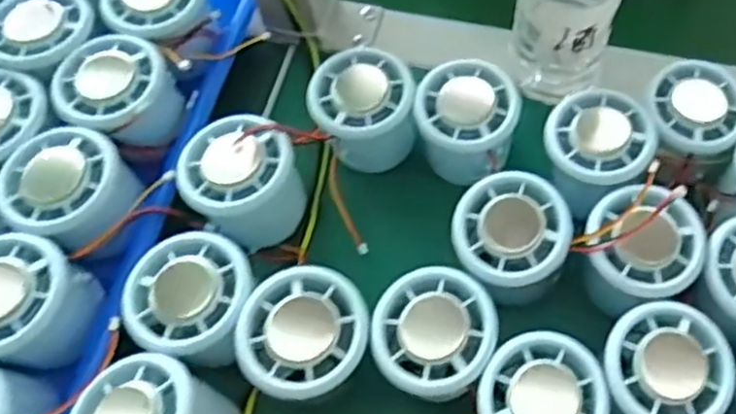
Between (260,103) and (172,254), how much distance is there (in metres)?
0.128

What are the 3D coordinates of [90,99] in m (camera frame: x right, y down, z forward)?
(-0.142, -0.058, 0.390)

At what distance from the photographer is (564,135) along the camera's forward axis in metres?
0.353

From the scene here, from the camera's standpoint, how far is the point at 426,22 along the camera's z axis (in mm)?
466

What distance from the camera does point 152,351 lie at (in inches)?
13.47

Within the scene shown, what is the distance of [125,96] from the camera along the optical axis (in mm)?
391

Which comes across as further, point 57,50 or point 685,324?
point 57,50

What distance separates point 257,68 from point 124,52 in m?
0.080

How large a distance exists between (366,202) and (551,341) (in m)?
0.145

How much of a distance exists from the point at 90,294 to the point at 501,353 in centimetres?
21.3

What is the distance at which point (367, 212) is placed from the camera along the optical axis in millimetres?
415

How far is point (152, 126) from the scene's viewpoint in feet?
1.365

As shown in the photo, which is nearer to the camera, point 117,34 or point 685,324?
point 685,324

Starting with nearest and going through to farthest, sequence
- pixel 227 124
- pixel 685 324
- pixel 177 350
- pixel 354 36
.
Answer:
pixel 685 324, pixel 177 350, pixel 227 124, pixel 354 36

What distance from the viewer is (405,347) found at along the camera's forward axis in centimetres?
32.7

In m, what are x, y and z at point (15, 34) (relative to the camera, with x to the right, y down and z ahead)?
(-0.190, -0.097, 0.411)

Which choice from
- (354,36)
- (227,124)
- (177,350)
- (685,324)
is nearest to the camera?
(685,324)

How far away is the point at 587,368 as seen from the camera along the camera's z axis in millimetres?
311

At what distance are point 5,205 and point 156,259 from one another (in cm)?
8.2

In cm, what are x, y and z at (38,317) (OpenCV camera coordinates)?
(-14.5, 4.7, 35.4)

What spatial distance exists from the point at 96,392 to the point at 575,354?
0.212 m

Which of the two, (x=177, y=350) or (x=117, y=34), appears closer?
(x=177, y=350)

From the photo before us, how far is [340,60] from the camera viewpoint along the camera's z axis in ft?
1.265
